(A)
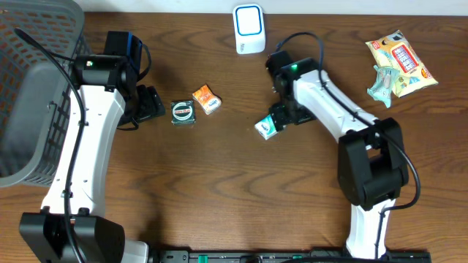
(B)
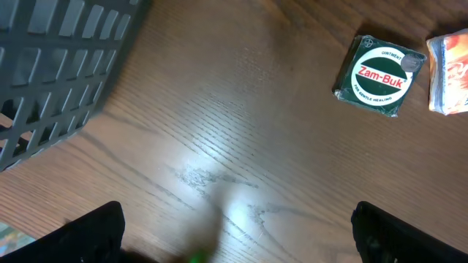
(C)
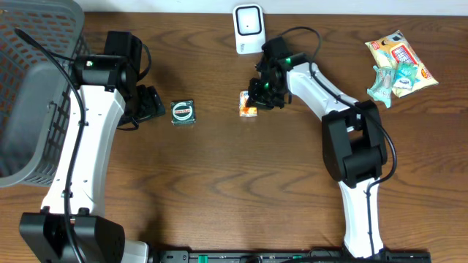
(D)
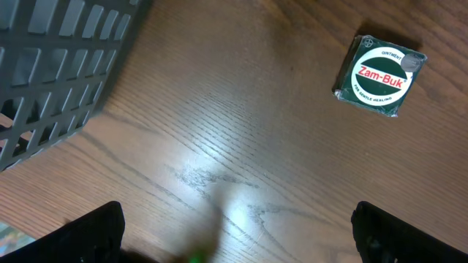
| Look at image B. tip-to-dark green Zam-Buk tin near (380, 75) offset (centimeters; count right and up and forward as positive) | 14.1, 2.1, 15.8 |
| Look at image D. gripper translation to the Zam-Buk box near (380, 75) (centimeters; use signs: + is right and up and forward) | 14.0, 2.1, 15.8 |
